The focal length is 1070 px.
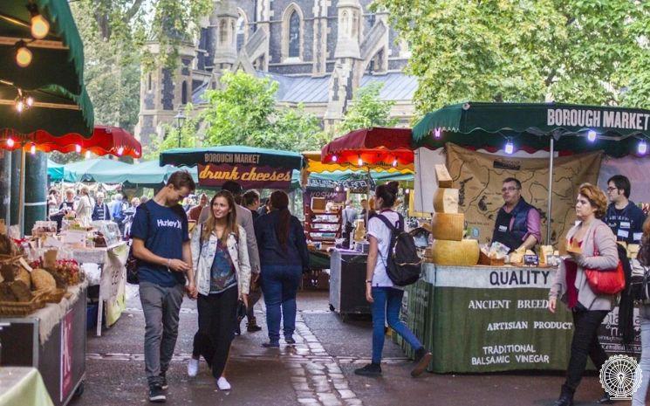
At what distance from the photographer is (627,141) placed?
12.5 meters

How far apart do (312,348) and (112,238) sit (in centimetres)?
349

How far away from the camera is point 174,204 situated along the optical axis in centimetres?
825

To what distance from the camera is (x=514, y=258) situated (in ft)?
32.4

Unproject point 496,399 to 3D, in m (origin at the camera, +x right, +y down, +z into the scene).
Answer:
(1.40, 1.60, 8.70)

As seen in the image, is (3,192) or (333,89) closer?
(3,192)

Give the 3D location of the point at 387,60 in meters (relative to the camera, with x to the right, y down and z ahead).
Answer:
(4.16, -9.43, 70.69)

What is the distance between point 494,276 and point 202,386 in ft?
9.13

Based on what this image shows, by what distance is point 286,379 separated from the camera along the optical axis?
371 inches

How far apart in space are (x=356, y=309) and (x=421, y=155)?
7.11ft

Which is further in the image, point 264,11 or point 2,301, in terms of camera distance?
point 264,11

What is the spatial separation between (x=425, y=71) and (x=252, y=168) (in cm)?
993

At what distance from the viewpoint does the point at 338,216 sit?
80.2 feet

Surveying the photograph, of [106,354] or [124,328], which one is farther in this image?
[124,328]

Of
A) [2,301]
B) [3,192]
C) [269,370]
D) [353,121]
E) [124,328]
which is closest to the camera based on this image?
[2,301]

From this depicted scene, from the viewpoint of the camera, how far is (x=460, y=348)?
9609mm

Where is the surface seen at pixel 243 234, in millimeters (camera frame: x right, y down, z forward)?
(-678, 262, 8906)

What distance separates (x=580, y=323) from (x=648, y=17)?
1764 cm

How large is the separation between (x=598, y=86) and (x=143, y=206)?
21168 millimetres

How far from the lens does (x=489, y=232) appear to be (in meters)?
13.2

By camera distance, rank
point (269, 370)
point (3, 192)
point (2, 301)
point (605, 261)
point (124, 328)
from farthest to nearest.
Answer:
1. point (3, 192)
2. point (124, 328)
3. point (269, 370)
4. point (605, 261)
5. point (2, 301)

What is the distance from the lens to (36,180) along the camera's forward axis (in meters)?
18.0

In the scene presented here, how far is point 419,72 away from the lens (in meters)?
27.6
